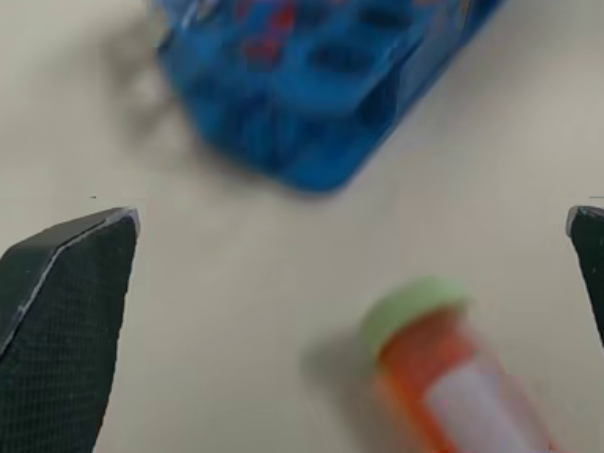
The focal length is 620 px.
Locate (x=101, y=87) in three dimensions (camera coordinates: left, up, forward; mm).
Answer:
(96, 67, 293)

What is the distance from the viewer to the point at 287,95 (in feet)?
0.728

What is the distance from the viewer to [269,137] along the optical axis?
0.259 metres

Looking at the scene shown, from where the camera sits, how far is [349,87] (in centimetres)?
22.7

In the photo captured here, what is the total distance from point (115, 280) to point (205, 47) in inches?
6.81

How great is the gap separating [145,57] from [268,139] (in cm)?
9.7

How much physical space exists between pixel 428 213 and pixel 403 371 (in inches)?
3.26

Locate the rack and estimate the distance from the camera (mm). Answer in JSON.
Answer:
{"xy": [329, 95], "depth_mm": 224}

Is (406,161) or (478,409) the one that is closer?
(478,409)

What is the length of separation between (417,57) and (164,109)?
0.383ft

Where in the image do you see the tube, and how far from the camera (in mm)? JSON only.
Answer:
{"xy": [485, 423], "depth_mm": 160}

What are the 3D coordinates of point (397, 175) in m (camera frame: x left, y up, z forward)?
(-0.040, 0.021, 0.258)

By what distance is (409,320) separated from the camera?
177mm

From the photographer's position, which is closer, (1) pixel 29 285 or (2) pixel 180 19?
(1) pixel 29 285

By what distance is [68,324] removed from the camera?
0.075 meters

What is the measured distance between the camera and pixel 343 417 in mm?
187

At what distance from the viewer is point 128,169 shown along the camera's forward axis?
257mm

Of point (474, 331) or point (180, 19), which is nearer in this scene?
point (474, 331)

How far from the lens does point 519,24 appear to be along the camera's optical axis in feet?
1.110
